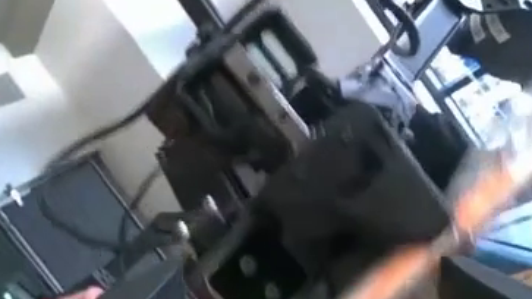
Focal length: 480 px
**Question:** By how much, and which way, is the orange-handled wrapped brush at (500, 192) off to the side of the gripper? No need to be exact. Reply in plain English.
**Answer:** The arm's lateral step to align the jaws with the orange-handled wrapped brush at (500, 192) is 5 cm right.

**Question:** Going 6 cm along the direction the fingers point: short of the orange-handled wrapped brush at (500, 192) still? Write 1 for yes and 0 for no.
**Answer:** 0

